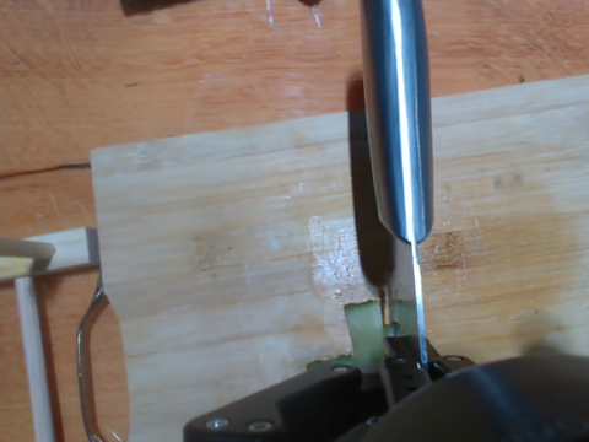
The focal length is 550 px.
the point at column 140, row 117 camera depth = 32.1 cm
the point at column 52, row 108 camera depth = 32.4 cm
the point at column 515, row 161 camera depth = 28.7 cm
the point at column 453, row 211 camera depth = 28.6 cm
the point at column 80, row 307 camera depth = 30.9 cm
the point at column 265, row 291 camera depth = 28.9 cm
